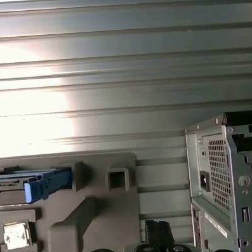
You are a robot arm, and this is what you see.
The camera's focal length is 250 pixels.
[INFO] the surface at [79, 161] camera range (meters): 0.37
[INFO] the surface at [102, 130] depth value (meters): 0.38
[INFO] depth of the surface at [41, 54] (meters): 0.39
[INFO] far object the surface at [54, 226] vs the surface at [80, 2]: surface at [80, 2]
